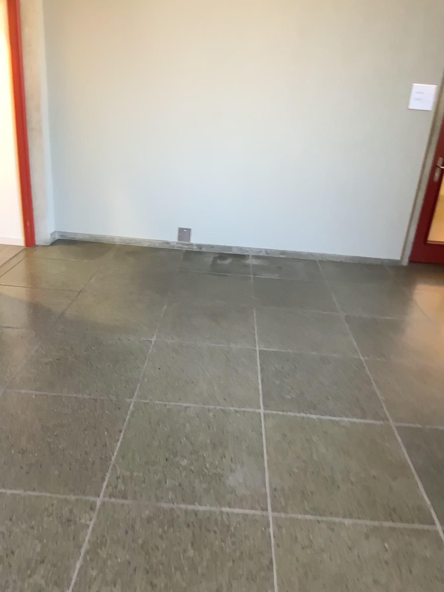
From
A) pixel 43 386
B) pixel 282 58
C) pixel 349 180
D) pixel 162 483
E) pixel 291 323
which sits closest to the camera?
pixel 162 483

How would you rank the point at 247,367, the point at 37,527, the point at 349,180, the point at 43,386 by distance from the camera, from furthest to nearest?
the point at 349,180 > the point at 247,367 > the point at 43,386 > the point at 37,527

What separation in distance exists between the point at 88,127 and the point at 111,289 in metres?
1.75

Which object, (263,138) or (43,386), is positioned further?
(263,138)

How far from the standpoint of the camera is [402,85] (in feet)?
14.6

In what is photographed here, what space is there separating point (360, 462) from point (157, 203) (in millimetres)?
3371

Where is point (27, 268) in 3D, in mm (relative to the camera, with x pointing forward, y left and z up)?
(4246, 1676, 184)

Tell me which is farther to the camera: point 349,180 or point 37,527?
point 349,180

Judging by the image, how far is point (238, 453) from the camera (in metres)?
2.29

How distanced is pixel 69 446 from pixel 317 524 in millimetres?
1131

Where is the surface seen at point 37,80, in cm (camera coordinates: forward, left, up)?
(436, 164, 186)

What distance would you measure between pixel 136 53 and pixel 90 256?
189 centimetres

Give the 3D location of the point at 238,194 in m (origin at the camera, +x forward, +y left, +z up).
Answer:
(4.86, -0.17, 0.94)

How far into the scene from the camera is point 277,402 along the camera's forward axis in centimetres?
269

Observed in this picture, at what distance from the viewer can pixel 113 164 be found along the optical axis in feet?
15.7

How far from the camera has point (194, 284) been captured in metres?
4.17

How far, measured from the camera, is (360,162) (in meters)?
4.70

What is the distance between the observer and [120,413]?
8.14 feet

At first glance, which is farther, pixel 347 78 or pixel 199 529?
pixel 347 78

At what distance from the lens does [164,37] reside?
4.36m

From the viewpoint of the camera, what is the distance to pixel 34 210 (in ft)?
15.4

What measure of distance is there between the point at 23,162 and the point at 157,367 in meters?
2.67

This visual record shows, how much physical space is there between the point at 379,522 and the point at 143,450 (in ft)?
3.45
